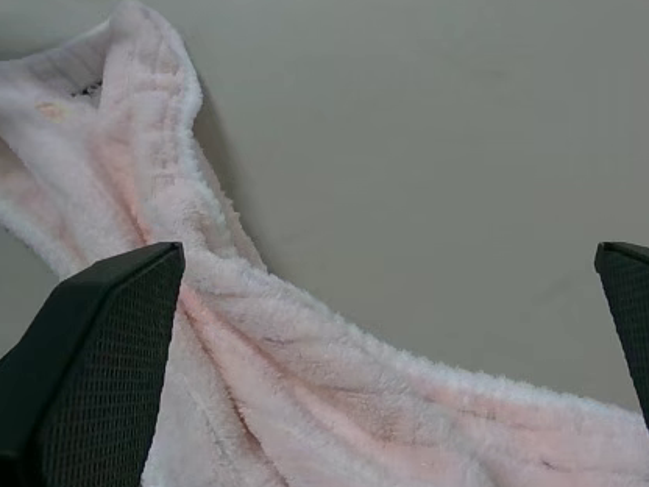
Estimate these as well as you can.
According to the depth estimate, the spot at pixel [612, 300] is 10.0 centimetres from the camera.
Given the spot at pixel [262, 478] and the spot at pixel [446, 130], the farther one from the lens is the spot at pixel [446, 130].
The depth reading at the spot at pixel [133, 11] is 36.6 centimetres.
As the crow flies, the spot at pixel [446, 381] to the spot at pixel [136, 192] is 14.4 centimetres.
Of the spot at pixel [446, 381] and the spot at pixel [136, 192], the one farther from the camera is the spot at pixel [136, 192].
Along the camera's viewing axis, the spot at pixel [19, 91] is 31.1 centimetres out.
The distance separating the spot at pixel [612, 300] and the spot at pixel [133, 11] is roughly 34.7 centimetres.
